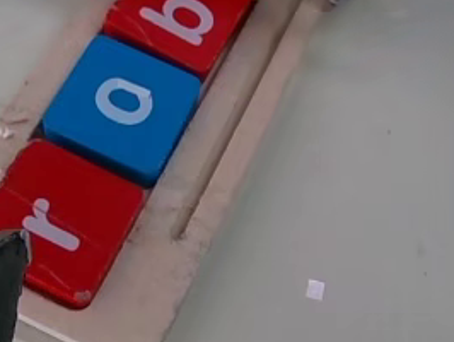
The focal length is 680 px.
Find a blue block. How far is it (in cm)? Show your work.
Position in the image: (122, 108)
Edge pixels: (66, 80), (179, 136)
Apparent size = √((179 - 66)² + (136 - 80)²) = 126 px
True size ≈ 3.2 cm
Depth = focal length · true size / apparent size = 680 · 3.2 / 126 = 17.3 cm
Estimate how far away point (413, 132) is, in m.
0.190
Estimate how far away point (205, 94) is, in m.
0.180
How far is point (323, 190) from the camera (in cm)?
17.8
